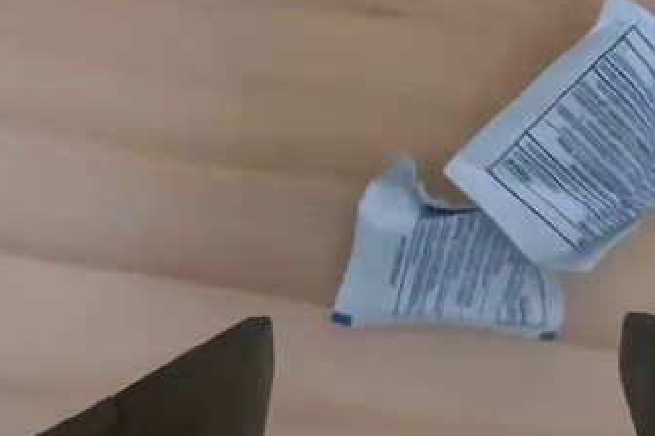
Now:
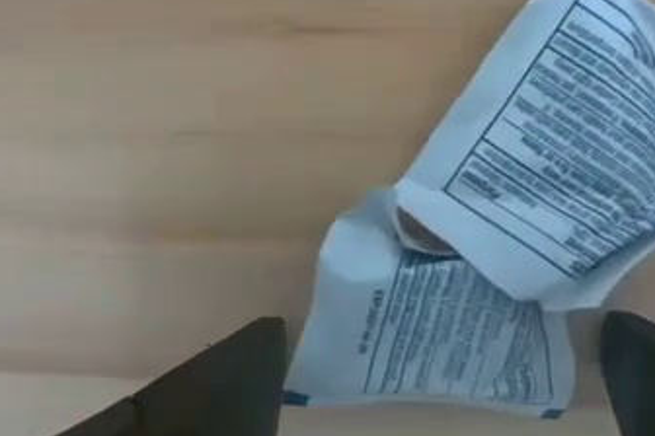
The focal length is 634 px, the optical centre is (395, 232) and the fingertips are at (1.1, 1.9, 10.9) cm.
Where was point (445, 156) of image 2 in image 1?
[493, 143]
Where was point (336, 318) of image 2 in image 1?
[370, 257]
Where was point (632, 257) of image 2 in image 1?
[617, 235]
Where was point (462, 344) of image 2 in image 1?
[470, 278]
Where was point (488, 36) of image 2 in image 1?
[537, 46]
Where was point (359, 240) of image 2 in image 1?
[390, 196]
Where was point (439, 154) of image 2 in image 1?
[489, 141]
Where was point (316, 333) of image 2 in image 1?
[356, 269]
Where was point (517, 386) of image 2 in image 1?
[516, 313]
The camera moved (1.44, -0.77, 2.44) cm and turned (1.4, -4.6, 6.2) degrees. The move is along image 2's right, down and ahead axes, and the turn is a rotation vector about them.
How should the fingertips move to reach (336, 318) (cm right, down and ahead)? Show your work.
Same point in image 1: (370, 257)
Lens distortion: small
Without the rotation = (370, 257) rotated by (-1.4, 4.6, -6.2) degrees = (425, 272)
Parallax in x = 425 - 336 = 89 px
Pixels from centre = 425 - 395 = 30 px
Depth = (focal length * move right - pixels from centre * move ahead) / parallax = (634 * 1.44 - 30 * 2.44) / 89 = (912.96 - 73.2) / 89 = 839.76 / 89 = 9.4 cm
Right of the camera = (x - centre x) * depth / focal length = (336 - 395) * 9.4 / 634 = -0.9 cm
Down from the camera = (y - centre y) * depth / focal length = (318 - 232) * 9.4 / 634 = 1.3 cm
Offset = (right, down, depth) - fingertips = (-0.9, 1.3, 9.4) - (1.1, 1.9, 10.9) = (-2.0, -0.6, -1.5) cm
Between the fingers? maybe
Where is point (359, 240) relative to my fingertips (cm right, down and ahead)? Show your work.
Same point in image 1: (390, 196)
Lens distortion: small
Without the rotation = (390, 196) rotated by (-1.4, 4.6, -6.2) degrees = (438, 209)
Parallax in x = 438 - 359 = 79 px
Pixels from centre = 438 - 395 = 43 px
Depth = (focal length * move right - pixels from centre * move ahead) / parallax = (634 * 1.44 - 43 * 2.44) / 79 = (912.96 - 104.92) / 79 = 808.04 / 79 = 10.2 cm
Right of the camera = (x - centre x) * depth / focal length = (359 - 395) * 10.2 / 634 = -0.6 cm
Down from the camera = (y - centre y) * depth / focal length = (240 - 232) * 10.2 / 634 = 0.1 cm
Offset = (right, down, depth) - fingertips = (-0.6, 0.1, 10.2) - (1.1, 1.9, 10.9) = (-1.7, -1.8, -0.7) cm
Between the fingers? no
